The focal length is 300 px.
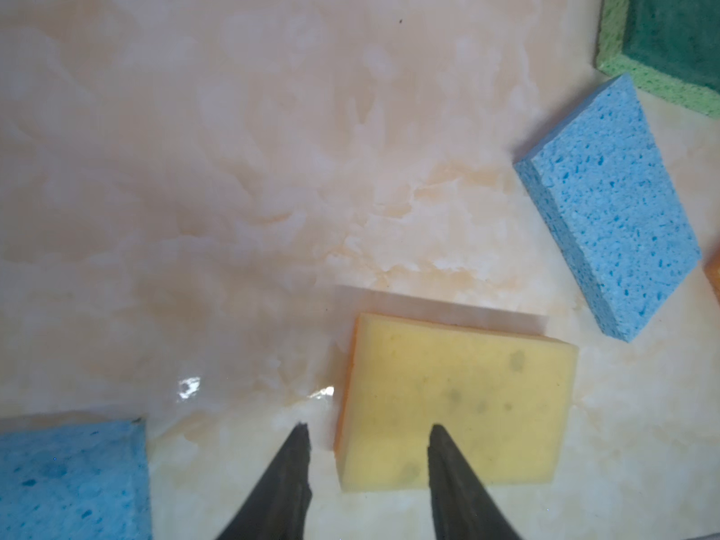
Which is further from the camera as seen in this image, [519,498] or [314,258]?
[519,498]

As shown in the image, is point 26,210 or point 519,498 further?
point 519,498

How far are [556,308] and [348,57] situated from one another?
16.8 centimetres

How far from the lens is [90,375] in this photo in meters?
0.12

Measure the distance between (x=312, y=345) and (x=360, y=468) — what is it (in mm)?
52

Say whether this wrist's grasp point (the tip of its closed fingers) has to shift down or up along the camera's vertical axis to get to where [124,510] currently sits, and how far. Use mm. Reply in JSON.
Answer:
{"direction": "down", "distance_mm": 34}

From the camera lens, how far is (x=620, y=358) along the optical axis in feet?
0.62

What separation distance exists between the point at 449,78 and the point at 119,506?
0.717 feet

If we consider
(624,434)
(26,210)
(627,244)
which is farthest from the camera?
(624,434)

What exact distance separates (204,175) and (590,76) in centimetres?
21.0

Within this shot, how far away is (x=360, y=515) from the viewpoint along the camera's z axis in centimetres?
15.4

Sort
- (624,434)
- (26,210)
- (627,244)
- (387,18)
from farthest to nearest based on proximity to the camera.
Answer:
(624,434) → (627,244) → (387,18) → (26,210)

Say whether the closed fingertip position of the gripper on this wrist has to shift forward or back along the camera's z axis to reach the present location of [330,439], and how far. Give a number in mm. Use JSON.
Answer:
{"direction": "forward", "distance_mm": 51}

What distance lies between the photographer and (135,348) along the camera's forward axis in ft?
0.41

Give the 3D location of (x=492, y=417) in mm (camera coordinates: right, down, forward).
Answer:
(64, 67, 145)

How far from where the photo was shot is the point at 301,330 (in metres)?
0.14

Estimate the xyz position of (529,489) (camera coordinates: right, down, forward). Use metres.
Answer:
(0.102, 0.123, 0.179)

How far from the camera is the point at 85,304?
0.387 feet

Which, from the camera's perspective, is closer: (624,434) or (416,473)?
(416,473)

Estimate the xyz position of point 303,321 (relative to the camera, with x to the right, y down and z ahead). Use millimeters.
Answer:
(-26, 22, 139)

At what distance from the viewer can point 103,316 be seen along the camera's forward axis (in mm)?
120

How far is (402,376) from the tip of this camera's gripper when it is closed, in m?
0.04

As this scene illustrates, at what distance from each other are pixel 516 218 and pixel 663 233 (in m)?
0.09

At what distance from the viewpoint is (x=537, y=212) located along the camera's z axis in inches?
6.54

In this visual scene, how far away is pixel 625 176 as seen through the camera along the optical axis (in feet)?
0.53

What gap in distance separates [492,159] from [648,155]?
94 mm

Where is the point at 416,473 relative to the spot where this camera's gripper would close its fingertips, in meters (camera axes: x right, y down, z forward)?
(0.023, 0.036, 0.041)
